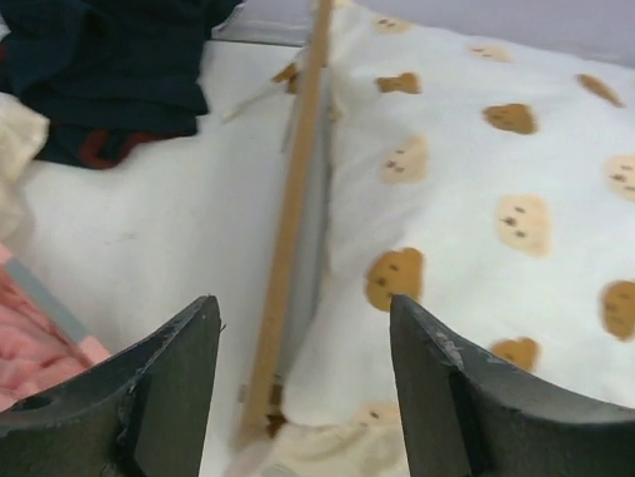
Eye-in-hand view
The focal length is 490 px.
**Looking at this photo, is the quilt at (503, 168) or point (70, 79) farther from where the picture was taken?**
Point (70, 79).

**What depth does the camera see the footboard at (293, 230) at?**
322 millimetres.

**depth from camera for point (556, 289)**
279 millimetres.

**Which lies at the greater depth: point (399, 129) or point (491, 448)?**
Point (399, 129).

**What's the camera depth reading for point (531, 311)?**
273 millimetres.

**Can you tell how far point (164, 243) is from the camera?**
447 millimetres.

